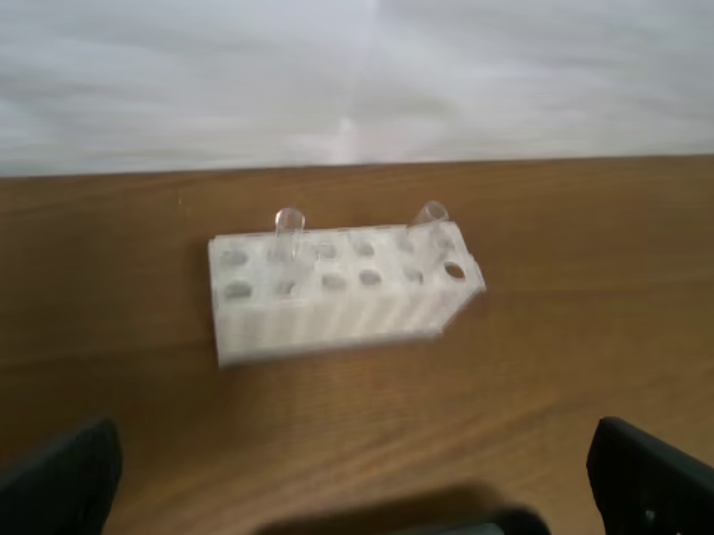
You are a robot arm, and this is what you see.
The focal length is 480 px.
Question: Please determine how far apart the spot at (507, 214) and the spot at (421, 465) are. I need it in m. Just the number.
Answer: 0.274

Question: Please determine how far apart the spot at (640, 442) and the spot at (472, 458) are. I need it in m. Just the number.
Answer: 0.307

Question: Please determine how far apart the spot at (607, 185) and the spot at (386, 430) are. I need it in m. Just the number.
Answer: 0.402

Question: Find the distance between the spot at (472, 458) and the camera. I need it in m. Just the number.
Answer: 0.363

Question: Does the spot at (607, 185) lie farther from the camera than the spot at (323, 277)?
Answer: Yes.

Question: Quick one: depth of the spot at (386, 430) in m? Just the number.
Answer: 0.360

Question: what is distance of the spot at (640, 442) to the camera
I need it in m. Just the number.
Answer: 0.081

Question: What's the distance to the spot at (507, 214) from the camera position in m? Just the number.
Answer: 0.504

